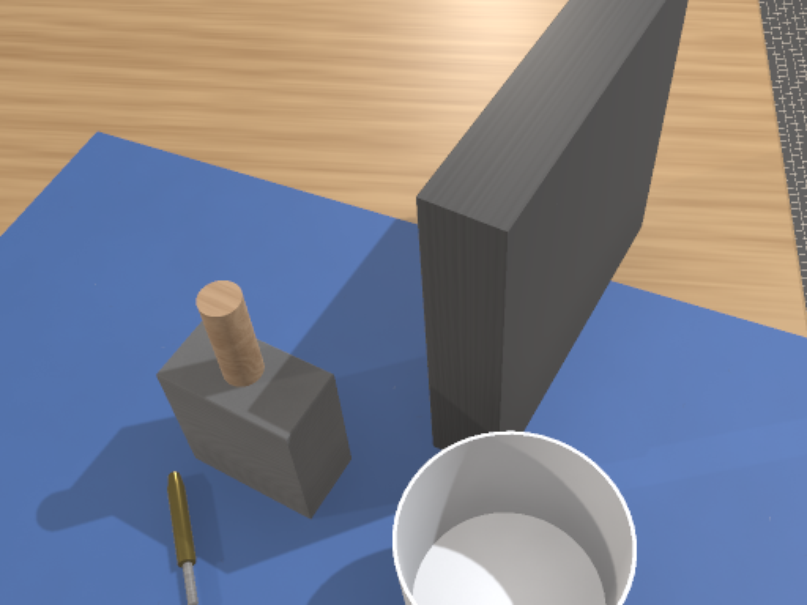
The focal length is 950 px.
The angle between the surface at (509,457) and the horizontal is 88 degrees.
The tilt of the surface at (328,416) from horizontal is 90 degrees.
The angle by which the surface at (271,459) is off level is 90 degrees.
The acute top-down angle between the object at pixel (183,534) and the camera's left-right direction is 74 degrees.
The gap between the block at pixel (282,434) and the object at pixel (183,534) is 10 mm.
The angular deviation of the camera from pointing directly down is 38 degrees.
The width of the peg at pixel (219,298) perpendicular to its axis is 16 mm.
